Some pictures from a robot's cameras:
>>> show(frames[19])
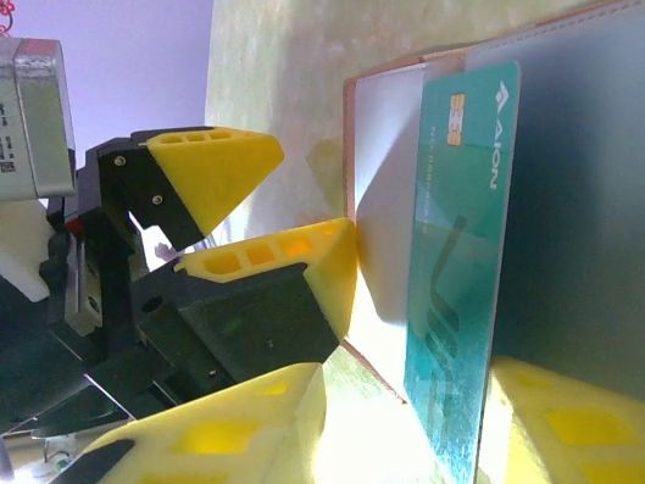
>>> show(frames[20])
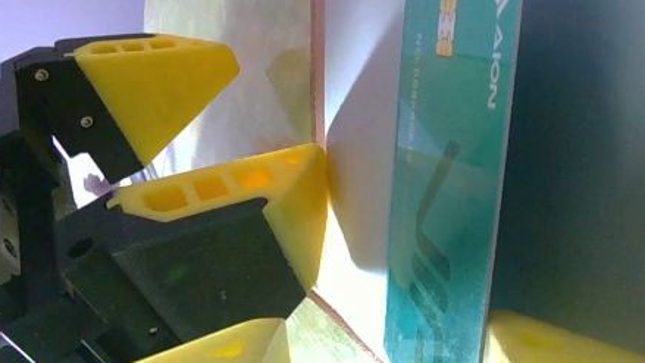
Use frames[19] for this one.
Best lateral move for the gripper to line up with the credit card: right.
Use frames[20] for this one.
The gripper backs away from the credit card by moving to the left.
